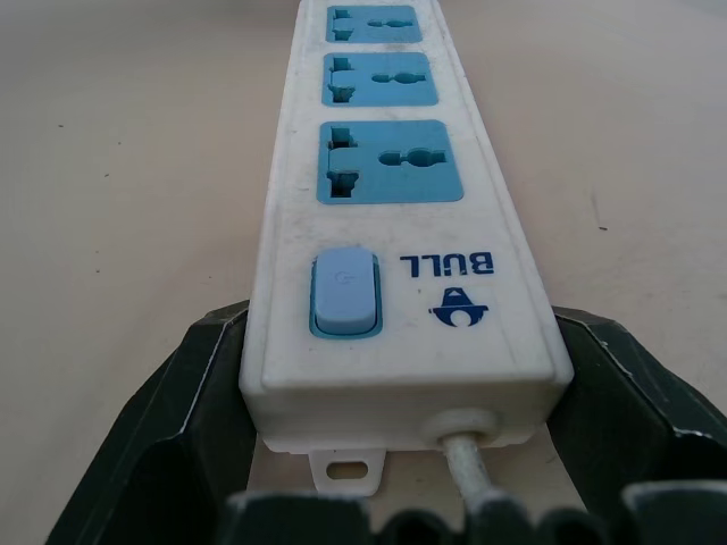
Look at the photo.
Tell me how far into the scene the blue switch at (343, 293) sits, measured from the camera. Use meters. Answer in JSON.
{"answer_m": 0.076}
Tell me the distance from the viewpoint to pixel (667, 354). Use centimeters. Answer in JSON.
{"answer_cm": 11.4}
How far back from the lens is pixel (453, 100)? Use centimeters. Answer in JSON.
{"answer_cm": 12.2}
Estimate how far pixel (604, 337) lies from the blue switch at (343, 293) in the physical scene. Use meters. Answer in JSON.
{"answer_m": 0.043}
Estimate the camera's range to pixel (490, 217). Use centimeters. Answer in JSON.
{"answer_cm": 9.1}
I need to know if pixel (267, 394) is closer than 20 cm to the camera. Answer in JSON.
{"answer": true}
